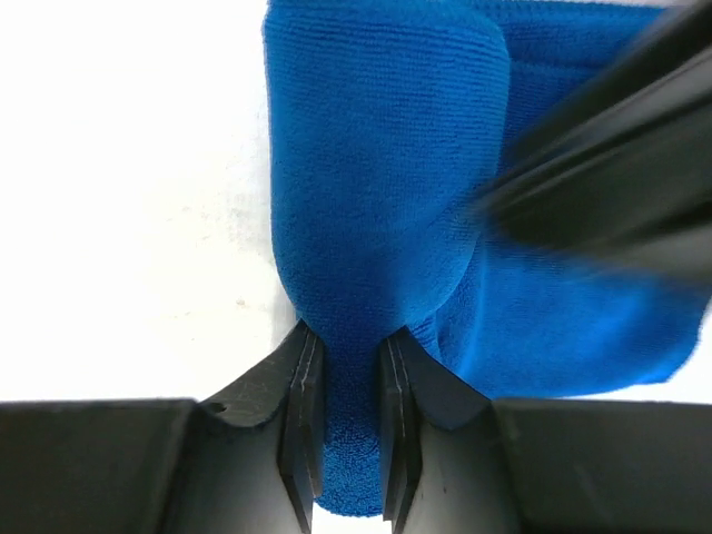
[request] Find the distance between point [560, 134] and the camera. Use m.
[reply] Somewhere near 0.131 metres.
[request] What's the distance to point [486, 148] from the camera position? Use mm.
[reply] Maybe 120 millimetres.
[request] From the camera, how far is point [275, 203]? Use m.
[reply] 0.117 metres, roughly.
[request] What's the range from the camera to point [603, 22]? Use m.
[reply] 0.127 metres or so.
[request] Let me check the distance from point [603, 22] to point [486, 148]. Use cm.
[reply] Best guess: 5.4 centimetres.
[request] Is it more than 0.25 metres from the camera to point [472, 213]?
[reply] no
